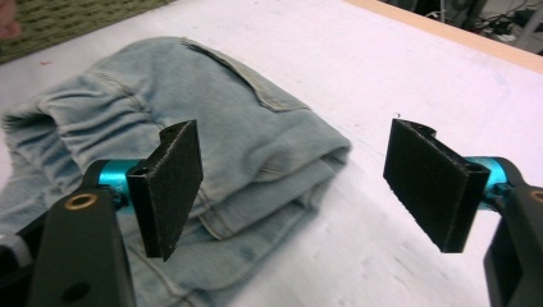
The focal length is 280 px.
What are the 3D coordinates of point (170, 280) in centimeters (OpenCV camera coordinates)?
(-5.2, 6.6, 14.3)

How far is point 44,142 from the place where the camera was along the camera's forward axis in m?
0.15

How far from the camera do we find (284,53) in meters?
0.31

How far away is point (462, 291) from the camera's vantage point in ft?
0.51

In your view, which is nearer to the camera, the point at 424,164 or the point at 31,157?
the point at 424,164

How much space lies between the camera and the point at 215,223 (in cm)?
14.9

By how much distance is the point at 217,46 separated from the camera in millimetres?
322

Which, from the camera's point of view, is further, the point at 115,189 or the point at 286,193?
the point at 286,193

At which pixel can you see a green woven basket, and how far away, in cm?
(71, 19), 33.0 cm

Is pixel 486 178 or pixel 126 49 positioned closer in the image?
pixel 486 178

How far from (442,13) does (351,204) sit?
4.988 feet

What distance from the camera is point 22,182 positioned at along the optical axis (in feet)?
0.54

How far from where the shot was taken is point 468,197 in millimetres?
74

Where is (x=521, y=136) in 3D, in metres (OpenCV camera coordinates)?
(0.205, -0.014, 0.226)

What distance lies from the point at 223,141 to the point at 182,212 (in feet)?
0.20

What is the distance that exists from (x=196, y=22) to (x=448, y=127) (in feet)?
1.03

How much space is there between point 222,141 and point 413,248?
0.435 ft

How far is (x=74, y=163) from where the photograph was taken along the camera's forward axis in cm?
14.6
